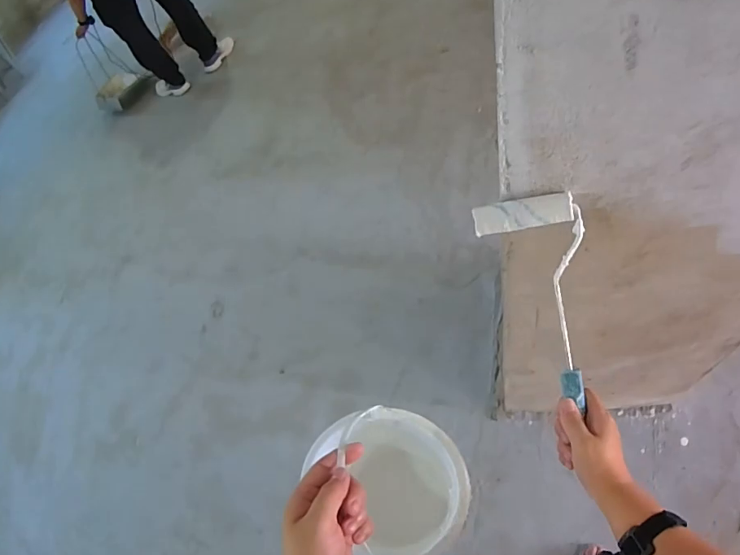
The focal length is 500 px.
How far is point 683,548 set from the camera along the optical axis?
0.32m

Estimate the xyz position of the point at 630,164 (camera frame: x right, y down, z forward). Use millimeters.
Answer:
(243, -112, 423)

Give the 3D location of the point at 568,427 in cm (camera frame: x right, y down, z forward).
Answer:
(19.5, 15.4, 46.2)

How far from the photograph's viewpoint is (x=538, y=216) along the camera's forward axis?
1.564 feet

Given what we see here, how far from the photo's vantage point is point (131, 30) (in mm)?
2234

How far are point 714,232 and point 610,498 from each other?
342mm

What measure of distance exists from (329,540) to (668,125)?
44.9cm

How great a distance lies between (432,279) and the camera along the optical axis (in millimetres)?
1653

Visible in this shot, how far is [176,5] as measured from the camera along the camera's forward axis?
7.219ft

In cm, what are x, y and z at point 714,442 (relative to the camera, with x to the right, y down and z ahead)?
(98.6, 49.9, 116.0)

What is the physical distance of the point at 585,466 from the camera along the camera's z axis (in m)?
0.44

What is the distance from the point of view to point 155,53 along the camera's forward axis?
240.4 centimetres

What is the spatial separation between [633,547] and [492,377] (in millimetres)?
1059

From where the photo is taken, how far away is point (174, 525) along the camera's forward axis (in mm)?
1480

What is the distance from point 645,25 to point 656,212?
25.4cm

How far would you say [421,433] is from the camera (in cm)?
52.5
